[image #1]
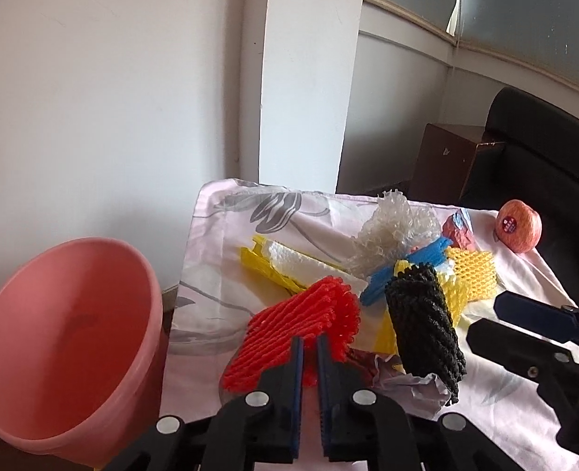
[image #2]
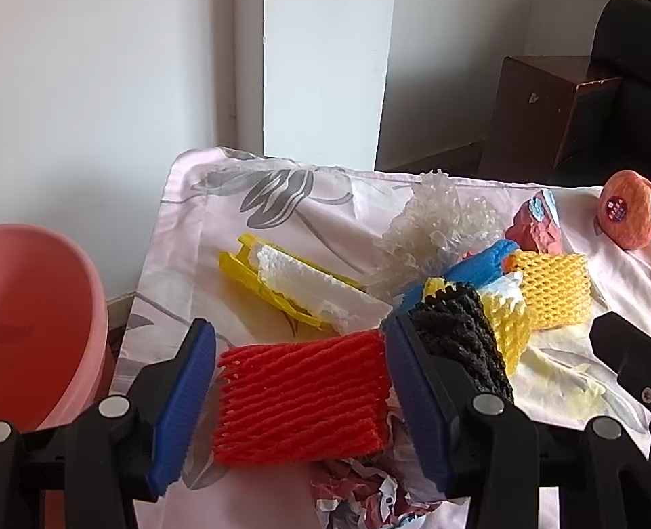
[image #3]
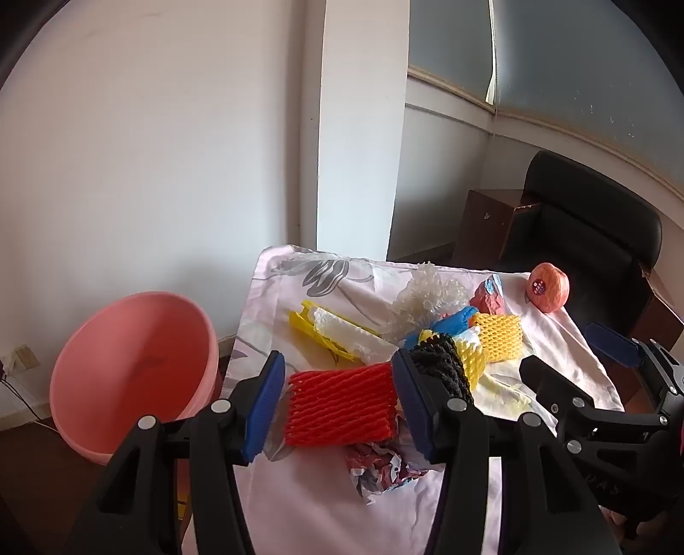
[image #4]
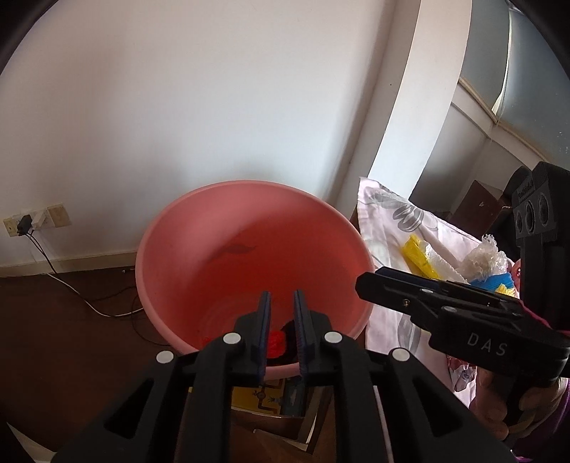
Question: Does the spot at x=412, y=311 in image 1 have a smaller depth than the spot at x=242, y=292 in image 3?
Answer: yes

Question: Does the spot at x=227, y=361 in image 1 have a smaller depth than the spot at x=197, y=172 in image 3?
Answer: yes

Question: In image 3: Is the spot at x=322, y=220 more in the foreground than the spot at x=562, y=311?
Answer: no

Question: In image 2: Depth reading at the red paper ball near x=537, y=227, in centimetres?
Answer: 31.2 centimeters

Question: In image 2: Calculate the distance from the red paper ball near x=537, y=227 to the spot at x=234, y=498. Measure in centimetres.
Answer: 29.2 centimeters

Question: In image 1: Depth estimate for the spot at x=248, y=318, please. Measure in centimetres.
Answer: 22.9 centimeters

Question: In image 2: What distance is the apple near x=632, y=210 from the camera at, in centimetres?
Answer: 33.0 centimeters

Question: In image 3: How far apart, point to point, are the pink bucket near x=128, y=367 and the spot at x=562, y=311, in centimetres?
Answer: 69.9 centimeters

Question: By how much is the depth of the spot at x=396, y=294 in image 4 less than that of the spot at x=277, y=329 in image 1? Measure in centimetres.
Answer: 4.9 centimeters

